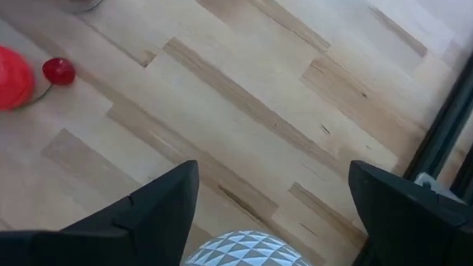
The remaining forward travel before the fingers are even with the red fruit at x=58, y=68 is one hundred thirty-six millimetres.
Aiming the end effector at the red fruit at x=58, y=68 requires, in the camera image, a move up.
Compared with the fingertips, the red fruit at x=58, y=68 sits off to the side by one hundred eighty-two millimetres to the left.
